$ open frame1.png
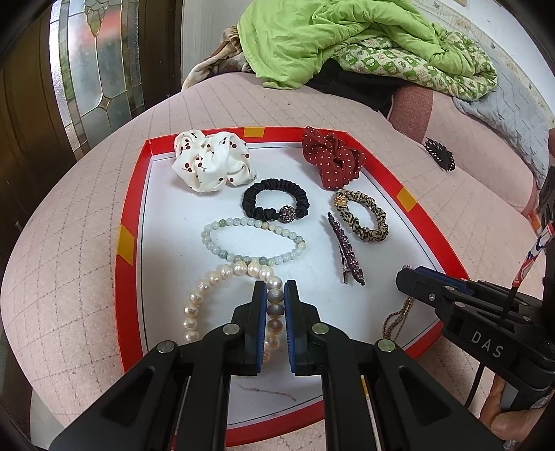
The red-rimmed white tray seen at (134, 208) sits 14.4cm from the camera.
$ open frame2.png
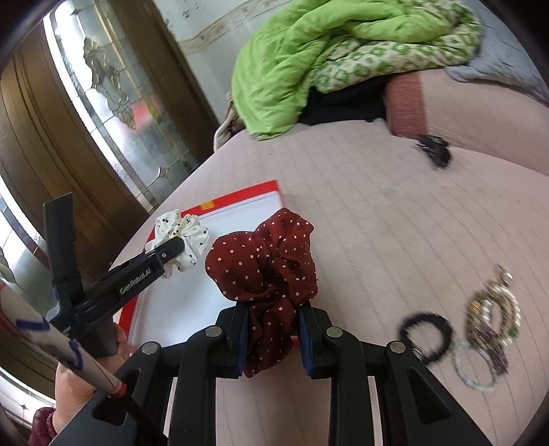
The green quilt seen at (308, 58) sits 41.4cm from the camera.
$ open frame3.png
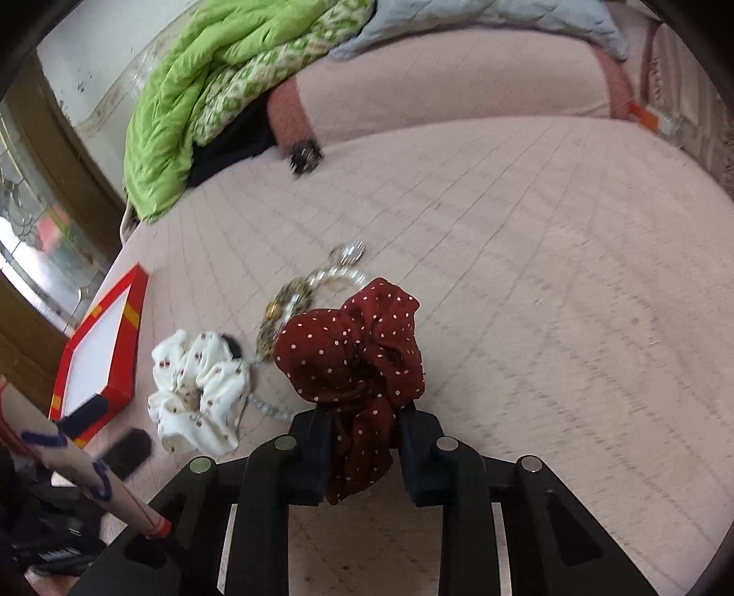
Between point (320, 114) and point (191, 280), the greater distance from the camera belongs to point (320, 114).
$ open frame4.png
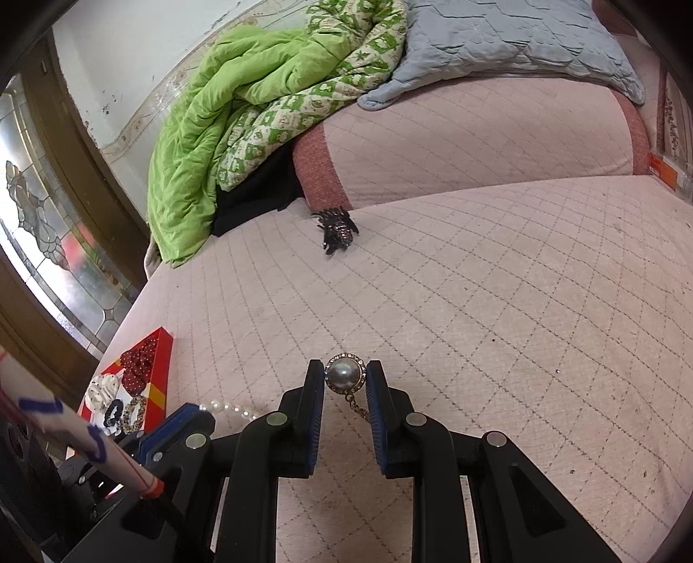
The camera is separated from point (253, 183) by 52.5cm.
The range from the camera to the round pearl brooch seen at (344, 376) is 12.1cm.
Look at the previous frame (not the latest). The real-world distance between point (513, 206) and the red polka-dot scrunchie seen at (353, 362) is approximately 20.6cm.
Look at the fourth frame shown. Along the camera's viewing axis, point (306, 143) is 44.3cm out.
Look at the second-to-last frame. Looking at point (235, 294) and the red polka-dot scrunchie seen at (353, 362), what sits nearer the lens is the red polka-dot scrunchie seen at (353, 362).
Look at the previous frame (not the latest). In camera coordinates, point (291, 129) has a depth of 45.9cm.
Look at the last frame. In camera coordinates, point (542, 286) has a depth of 20.2cm.
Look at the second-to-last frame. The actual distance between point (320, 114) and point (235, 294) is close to 40.3cm.
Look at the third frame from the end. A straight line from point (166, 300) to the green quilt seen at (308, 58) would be 64.8cm long.
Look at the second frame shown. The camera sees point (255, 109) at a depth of 52.3cm.
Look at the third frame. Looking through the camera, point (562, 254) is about 16.6cm away.
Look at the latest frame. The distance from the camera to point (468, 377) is 18.1cm.
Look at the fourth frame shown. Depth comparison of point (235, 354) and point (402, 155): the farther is point (402, 155).
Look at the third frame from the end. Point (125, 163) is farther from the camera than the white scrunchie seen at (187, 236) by 45.8cm.
